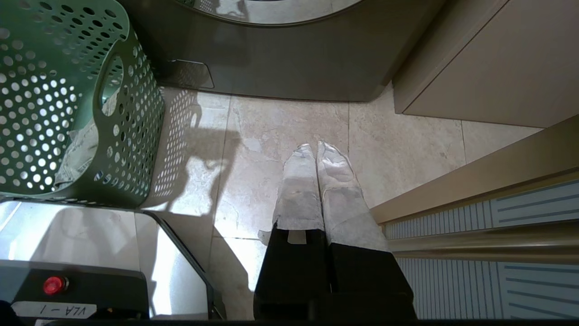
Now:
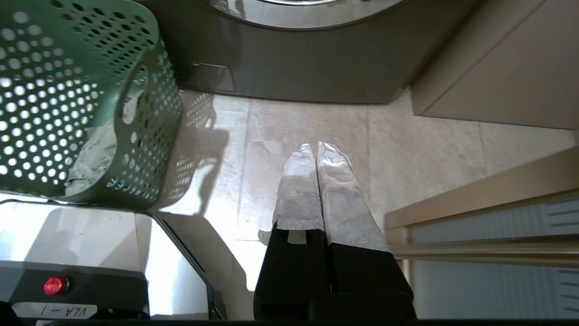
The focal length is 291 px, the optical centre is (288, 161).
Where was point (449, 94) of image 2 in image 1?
[428, 92]
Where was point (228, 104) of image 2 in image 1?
[208, 101]
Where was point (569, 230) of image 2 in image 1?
[519, 223]
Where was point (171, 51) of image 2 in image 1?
[148, 47]
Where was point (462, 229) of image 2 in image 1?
[430, 225]
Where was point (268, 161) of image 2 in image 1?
[247, 159]
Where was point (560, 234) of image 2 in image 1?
[512, 227]
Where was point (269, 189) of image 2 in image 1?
[247, 186]
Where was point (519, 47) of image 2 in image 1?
[492, 44]
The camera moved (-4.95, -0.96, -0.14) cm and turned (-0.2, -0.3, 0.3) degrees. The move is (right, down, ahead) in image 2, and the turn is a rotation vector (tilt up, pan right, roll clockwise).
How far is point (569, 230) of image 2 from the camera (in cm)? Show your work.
In image 1: (519, 223)
Lens distortion: too large to triangulate
Depth by eye ≈ 28.7 cm
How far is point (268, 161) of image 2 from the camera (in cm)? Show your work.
In image 1: (247, 159)
Lens distortion: small
Without the rotation = (247, 159) rotated by (0.2, 0.3, -0.3) degrees = (249, 158)
Shift in x = 249 - 268 = -19 px
Pixels from centre = 249 - 288 = -39 px
Depth = (focal length · move right - pixels from centre · move ahead) / shift = (291 · (-4.95) - (-39) · (-0.14)) / (-19) = (-1440.45 - 5.46) / (-19) = -1445.91 / (-19) = 76.1 cm
